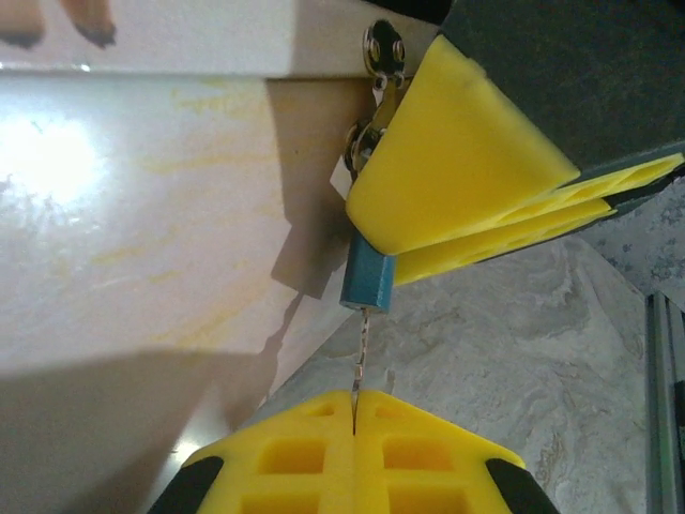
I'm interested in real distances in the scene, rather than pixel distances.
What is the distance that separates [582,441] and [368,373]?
0.186 metres

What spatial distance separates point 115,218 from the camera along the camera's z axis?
0.051m

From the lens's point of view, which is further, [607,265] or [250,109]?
[607,265]

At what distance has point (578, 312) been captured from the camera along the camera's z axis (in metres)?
0.440

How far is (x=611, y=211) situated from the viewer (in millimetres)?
103

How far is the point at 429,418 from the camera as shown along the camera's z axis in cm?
7.6

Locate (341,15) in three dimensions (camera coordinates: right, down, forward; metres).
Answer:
(-0.001, -0.042, 0.072)

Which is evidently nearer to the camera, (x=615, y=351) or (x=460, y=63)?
(x=460, y=63)

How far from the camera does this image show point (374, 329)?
10.74 inches

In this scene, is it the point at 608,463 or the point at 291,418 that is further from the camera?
the point at 608,463

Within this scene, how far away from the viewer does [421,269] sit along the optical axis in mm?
102

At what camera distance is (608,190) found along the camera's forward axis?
0.266ft

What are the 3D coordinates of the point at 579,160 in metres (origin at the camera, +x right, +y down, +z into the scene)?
(0.036, -0.015, 0.065)

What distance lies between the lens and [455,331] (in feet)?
1.031

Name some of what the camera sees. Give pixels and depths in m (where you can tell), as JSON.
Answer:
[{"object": "padlock", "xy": [367, 275], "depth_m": 0.086}, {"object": "key", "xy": [359, 369]}]

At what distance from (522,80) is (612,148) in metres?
0.018

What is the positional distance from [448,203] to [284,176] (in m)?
0.030
